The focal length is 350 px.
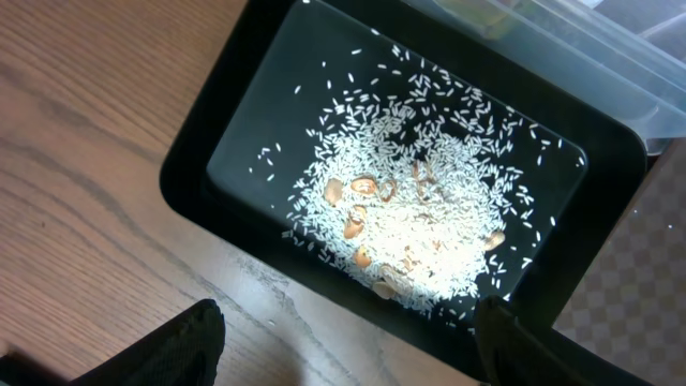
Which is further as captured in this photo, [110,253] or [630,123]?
[110,253]

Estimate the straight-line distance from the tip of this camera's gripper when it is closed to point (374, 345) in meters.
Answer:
0.196

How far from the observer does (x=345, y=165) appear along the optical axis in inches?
10.13

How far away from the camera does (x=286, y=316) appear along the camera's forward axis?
10.65 inches

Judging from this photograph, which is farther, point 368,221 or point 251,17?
point 368,221

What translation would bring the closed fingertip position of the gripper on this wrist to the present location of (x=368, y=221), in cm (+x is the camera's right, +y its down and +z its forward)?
(1.8, -1.3, 16.3)

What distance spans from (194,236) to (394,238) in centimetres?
15.4

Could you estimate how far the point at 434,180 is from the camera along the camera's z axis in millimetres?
255

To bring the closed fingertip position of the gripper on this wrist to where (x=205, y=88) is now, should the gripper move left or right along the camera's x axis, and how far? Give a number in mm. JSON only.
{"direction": "left", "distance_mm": 87}

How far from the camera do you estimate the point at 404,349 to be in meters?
0.270

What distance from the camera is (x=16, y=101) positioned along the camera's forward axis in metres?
0.266

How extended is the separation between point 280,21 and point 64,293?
0.271 meters

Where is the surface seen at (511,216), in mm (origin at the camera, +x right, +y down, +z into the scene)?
(123, 17, 257)

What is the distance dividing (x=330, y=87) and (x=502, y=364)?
0.218m

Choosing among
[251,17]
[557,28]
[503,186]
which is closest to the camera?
[557,28]

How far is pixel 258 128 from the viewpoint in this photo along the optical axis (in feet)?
0.849

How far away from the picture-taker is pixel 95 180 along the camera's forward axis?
268 millimetres

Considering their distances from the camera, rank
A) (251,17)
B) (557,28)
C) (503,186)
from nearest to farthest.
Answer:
1. (557,28)
2. (251,17)
3. (503,186)

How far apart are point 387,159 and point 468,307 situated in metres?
0.128

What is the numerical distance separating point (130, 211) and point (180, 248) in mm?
48

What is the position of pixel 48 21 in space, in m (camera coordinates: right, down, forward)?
(-0.225, -0.130, 0.262)

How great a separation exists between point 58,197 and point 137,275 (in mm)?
86

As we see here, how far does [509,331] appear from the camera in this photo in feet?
0.239

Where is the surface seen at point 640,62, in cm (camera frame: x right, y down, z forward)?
(13.7, -6.1, 16.0)

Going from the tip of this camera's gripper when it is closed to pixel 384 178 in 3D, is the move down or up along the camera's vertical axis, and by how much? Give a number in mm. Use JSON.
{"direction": "up", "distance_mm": 45}

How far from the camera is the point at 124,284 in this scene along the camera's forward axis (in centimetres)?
27.3

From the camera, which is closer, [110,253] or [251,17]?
[251,17]
